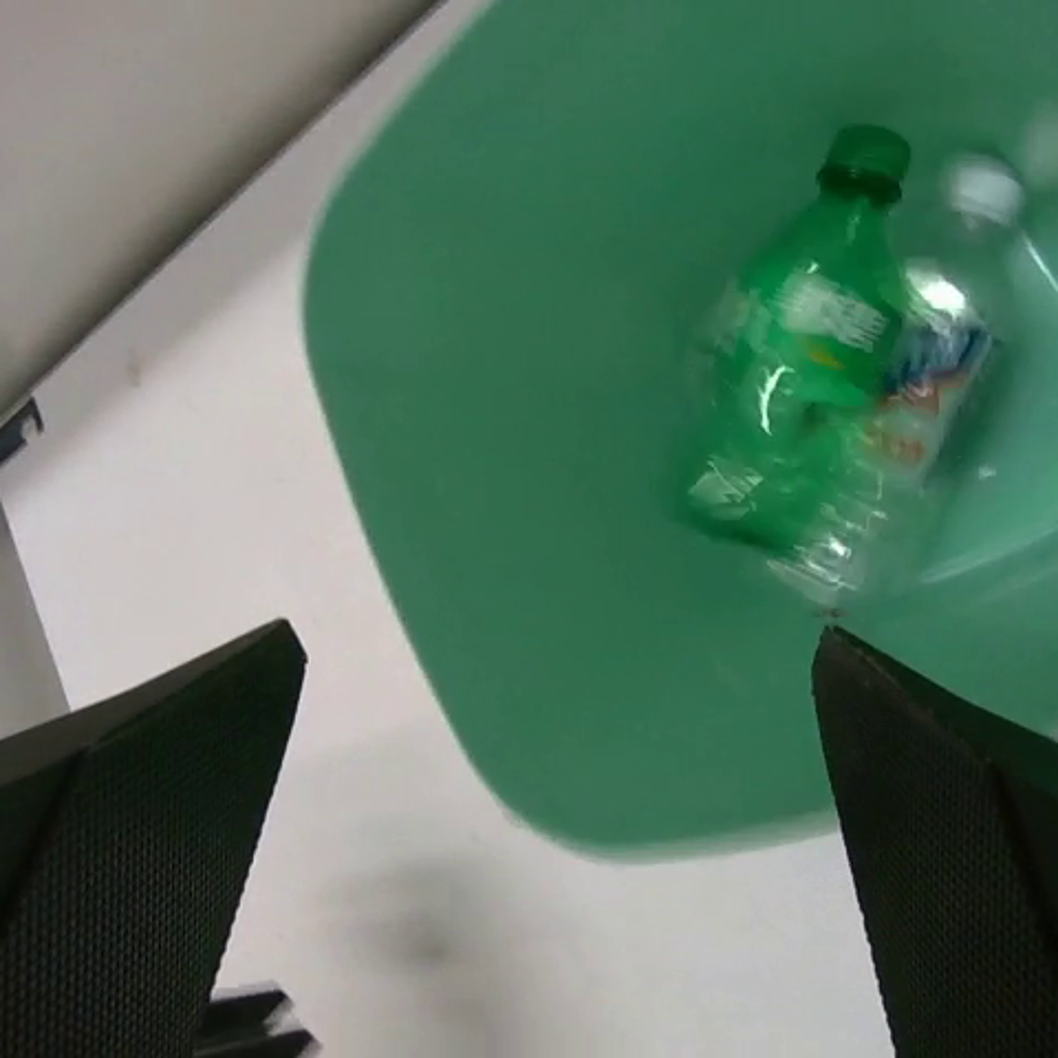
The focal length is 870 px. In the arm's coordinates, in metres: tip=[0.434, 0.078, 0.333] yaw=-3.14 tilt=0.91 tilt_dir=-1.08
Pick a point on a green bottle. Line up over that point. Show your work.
Green bottle: pixel (807, 325)
Where the gripper would land: (918, 513)
Error right in the picture ~ -0.018 m
Error up in the picture ~ 0.075 m
Picture right, in the arm's axes = (cos(yaw), sin(yaw)) = (cos(-3.14), sin(-3.14)) = (-1.000, -0.002)
Picture up, in the arm's axes = (-sin(yaw), cos(yaw)) = (0.002, -1.000)
Move = error right * picture right + error up * picture up = -0.018 * (-1.000, -0.002) + 0.075 * (0.002, -1.000) = (0.018, -0.075) m
Target = tip + move = (0.434, 0.078) + (0.018, -0.075) = (0.452, 0.003) m
Length of the move = sqrt(0.018**2 + (-0.075)**2) = 0.077 m
Lined up before moving (within 0.02 m)? 0.077 >= 0.02, so no
